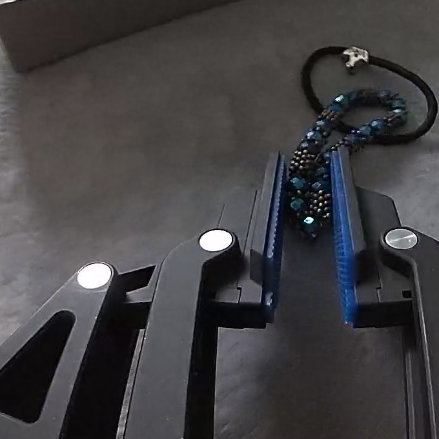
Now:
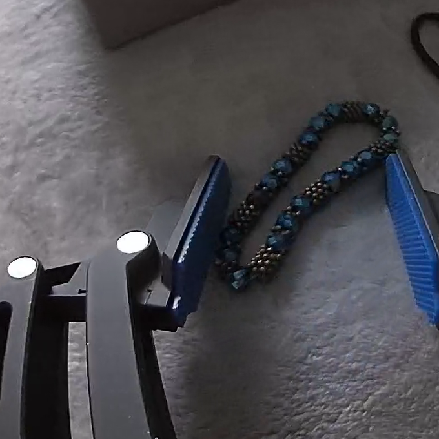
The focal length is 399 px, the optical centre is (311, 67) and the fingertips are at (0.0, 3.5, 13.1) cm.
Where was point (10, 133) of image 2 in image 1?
out of view
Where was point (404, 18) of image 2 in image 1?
[301, 52]
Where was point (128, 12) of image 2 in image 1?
[41, 38]
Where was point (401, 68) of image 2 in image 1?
[282, 106]
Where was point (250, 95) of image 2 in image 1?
[128, 125]
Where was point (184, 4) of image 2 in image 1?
[89, 33]
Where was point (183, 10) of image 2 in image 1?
[88, 39]
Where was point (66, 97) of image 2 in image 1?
out of view
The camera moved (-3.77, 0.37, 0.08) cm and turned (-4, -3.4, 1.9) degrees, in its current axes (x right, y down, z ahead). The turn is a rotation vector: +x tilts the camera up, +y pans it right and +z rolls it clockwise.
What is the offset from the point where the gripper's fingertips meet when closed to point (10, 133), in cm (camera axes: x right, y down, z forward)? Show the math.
Match in image 1: out of view, so can't triangulate
Estimated depth ≈ 11.9 cm
Right of the camera ≈ -11.5 cm
Down from the camera ≈ 2.6 cm
From the fingertips = (right, down, depth) - fingertips = (-11.5, 2.6, 11.9) - (0.0, 3.5, 13.1) = (-11.5, -0.9, -1.2) cm
Between the fingers? no
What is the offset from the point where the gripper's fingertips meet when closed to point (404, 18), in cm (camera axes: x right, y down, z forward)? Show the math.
Match in image 1: (301, 52)
Lens distortion: small
Corrected for the turn = (301, 52) rotated by (4, 3.4, -1.9) degrees = (324, 24)
Shift in x = 324 - 404 = -80 px
Pixels from centre = 324 - 311 = 13 px
Depth = (focal length * move right - pixels from centre * move ahead) / shift = (399 * (-3.77) - 13 * 0.08) / (-80) = (-1504.23 - 1.04) / (-80) = -1505.27 / (-80) = 18.8 cm
Right of the camera = (x - centre x) * depth / focal length = (404 - 311) * 18.8 / 399 = 4.4 cm
Down from the camera = (y - centre y) * depth / focal length = (18 - 67) * 18.8 / 399 = -2.3 cm
From the fingertips = (right, down, depth) - fingertips = (4.4, -2.3, 18.8) - (0.0, 3.5, 13.1) = (4.4, -5.8, 5.7) cm
Between the fingers? no
